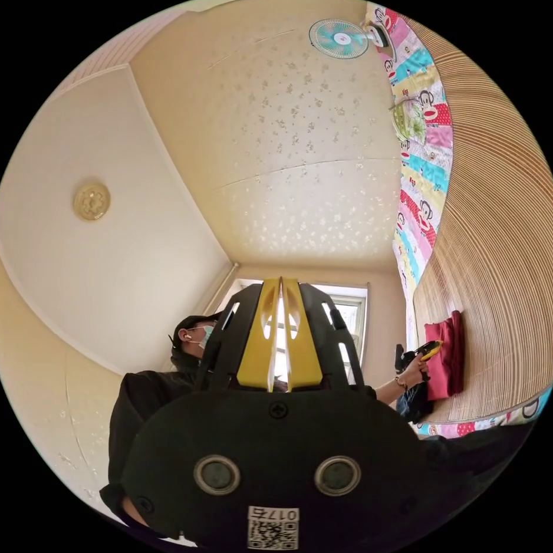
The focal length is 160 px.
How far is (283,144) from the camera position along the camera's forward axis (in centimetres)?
137.3

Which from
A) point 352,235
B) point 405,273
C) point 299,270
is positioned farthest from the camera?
point 299,270

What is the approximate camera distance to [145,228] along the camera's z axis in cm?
179.7

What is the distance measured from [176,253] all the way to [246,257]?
126.9 centimetres

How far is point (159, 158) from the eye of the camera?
166.2 cm

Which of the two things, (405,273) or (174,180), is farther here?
(174,180)

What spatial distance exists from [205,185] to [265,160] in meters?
1.082

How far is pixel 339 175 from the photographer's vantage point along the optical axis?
1.424 m

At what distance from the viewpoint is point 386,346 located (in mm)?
1379

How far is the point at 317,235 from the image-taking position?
210.2 cm

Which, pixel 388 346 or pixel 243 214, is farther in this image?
pixel 243 214

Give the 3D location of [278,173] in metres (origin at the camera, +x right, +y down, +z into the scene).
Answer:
(0.025, -1.182, 1.654)

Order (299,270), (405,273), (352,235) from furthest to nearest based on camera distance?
1. (299,270)
2. (352,235)
3. (405,273)

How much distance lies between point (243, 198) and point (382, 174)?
1.723 meters

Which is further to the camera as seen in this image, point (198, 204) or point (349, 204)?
point (198, 204)

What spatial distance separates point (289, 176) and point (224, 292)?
7.133 ft

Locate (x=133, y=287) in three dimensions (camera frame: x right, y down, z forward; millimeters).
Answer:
(-1973, 133, 1727)

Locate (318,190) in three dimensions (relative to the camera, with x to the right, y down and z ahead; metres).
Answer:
(0.462, -0.960, 1.639)

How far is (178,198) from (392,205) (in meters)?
2.925

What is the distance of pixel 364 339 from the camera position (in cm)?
151.1

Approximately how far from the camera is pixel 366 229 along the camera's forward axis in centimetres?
172.9

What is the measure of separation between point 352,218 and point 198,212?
7.932 feet

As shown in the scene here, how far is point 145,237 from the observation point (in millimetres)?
1828
